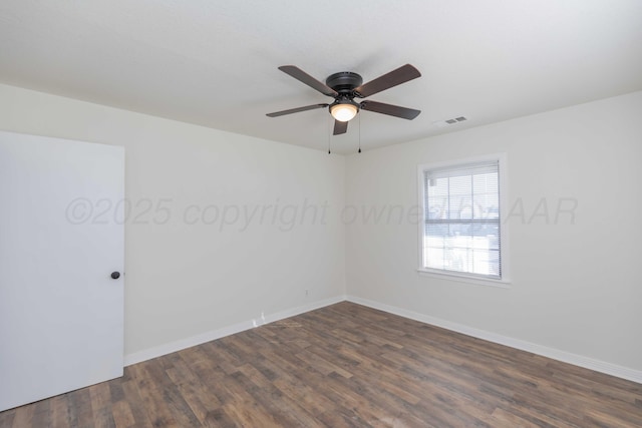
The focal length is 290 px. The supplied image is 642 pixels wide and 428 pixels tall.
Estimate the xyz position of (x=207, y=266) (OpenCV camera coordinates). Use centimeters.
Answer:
(-142, 65, 365)

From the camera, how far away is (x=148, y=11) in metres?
1.60

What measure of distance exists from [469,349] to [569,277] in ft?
4.22

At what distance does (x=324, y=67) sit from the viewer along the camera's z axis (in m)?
2.15

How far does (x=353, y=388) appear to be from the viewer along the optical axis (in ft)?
8.45

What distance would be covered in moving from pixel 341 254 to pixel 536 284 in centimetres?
287

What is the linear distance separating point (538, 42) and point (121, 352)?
13.9 ft

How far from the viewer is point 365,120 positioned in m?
3.41

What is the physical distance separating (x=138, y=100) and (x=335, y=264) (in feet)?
12.1

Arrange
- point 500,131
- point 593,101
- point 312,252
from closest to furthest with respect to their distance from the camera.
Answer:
point 593,101
point 500,131
point 312,252

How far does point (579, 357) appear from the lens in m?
2.97

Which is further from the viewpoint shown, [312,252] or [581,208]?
[312,252]

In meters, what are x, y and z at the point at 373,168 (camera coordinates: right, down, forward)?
(0.88, -0.76, 4.89)

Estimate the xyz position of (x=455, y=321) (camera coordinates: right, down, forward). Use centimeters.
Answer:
(179, 142, 387)

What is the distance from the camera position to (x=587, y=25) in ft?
5.63

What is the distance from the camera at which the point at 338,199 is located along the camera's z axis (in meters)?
5.29

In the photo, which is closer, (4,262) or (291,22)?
(291,22)

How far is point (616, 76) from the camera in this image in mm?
2367

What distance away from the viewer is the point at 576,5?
1.56 metres

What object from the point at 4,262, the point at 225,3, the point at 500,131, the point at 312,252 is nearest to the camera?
the point at 225,3

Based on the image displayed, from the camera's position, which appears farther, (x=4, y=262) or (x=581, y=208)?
(x=581, y=208)

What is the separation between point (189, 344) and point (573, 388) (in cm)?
386

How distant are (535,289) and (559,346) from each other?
601 millimetres
